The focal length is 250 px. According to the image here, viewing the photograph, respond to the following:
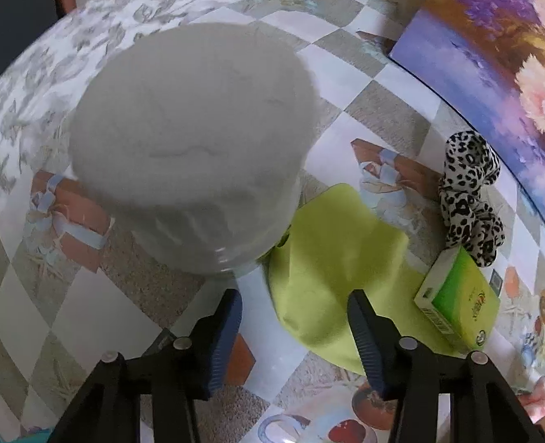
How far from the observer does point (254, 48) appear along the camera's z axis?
4.3 cm

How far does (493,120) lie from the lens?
0.17 meters

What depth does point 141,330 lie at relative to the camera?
0.12 metres

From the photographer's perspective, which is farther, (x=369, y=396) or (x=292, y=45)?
(x=292, y=45)

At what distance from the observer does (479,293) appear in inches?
4.61

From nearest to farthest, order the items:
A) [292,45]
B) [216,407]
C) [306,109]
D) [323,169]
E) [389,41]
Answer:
[306,109]
[216,407]
[323,169]
[292,45]
[389,41]

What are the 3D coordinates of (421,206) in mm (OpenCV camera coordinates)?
(104, -11, 156)

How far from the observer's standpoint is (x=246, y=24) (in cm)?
19.5

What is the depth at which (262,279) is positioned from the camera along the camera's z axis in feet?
0.43

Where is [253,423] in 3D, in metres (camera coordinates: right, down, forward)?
(-0.013, 0.111, 0.106)

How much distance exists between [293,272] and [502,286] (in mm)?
190

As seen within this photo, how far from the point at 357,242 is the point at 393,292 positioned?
38 millimetres

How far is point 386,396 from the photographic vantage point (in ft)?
0.19

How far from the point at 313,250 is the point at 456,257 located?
0.296 feet

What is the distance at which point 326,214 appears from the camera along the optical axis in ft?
0.47

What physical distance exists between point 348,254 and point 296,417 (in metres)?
0.10

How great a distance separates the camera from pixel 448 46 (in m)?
0.16

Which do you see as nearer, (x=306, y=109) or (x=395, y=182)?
(x=306, y=109)

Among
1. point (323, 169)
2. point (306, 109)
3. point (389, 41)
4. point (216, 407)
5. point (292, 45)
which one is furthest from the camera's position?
point (389, 41)

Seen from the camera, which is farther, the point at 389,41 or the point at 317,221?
the point at 389,41

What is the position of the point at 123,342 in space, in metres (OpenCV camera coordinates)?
(-0.085, 0.066, 0.111)

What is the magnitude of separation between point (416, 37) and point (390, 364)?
273 millimetres

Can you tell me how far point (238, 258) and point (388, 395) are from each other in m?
0.06
